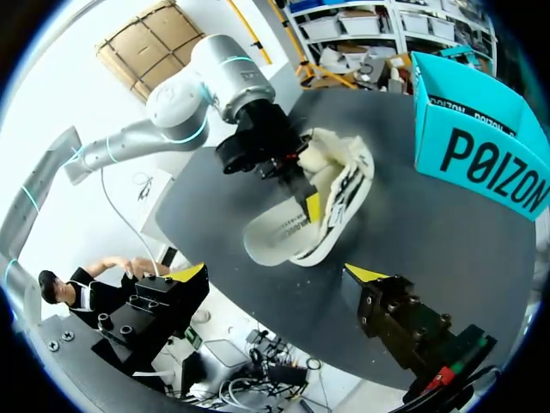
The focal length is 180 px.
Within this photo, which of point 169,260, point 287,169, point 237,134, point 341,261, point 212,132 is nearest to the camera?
point 237,134

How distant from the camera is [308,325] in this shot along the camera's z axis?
23.9 centimetres

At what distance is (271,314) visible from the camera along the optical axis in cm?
27.3

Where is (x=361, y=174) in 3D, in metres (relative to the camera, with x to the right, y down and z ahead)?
(0.139, -0.050, 0.271)

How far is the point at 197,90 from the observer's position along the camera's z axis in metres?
0.233

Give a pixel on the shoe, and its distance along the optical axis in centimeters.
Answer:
(332, 202), 24.5 centimeters

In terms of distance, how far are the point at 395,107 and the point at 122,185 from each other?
1.673m

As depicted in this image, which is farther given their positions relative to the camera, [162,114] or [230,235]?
[230,235]

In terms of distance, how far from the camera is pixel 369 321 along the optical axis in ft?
0.216

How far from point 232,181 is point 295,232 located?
0.301 metres

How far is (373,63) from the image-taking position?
1.159 m

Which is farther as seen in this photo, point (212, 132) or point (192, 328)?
point (192, 328)

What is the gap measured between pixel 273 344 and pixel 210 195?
2.602ft

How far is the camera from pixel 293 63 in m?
1.773

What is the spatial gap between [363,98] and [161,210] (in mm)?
815

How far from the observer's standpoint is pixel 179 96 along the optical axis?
0.222 m

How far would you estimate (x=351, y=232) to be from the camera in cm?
28.5

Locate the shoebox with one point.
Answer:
(476, 151)

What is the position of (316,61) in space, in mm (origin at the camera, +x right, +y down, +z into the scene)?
(571, -2025, 1941)
